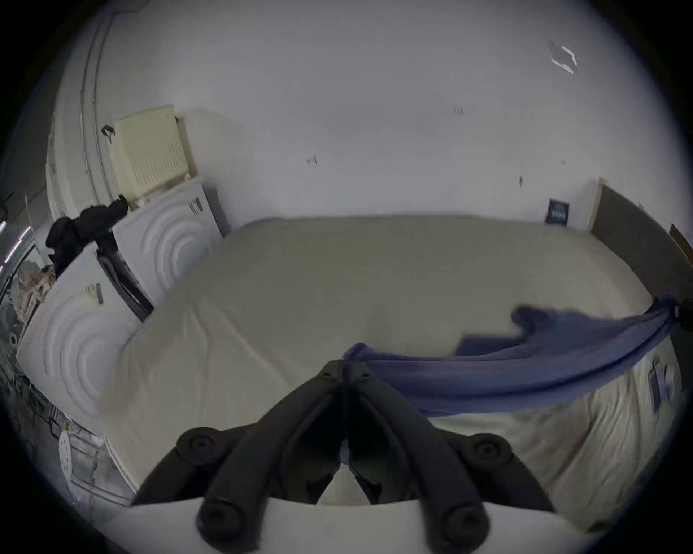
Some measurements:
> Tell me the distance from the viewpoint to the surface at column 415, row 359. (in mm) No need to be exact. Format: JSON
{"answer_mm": 316}
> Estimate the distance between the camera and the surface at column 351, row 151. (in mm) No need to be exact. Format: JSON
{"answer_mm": 764}
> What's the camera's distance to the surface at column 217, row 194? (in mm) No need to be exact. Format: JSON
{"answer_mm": 991}
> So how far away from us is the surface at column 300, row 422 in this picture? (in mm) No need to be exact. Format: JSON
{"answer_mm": 61}
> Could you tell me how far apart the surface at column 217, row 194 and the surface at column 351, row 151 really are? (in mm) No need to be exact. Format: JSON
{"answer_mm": 820}
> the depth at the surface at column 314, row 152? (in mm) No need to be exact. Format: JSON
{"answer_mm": 787}
